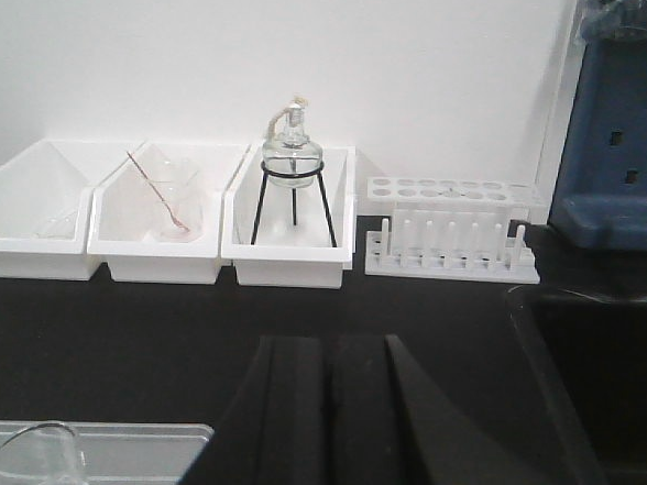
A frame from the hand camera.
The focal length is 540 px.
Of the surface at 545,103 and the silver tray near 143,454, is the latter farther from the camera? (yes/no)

no

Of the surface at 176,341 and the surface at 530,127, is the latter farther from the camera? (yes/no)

yes

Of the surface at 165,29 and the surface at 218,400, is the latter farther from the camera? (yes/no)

no

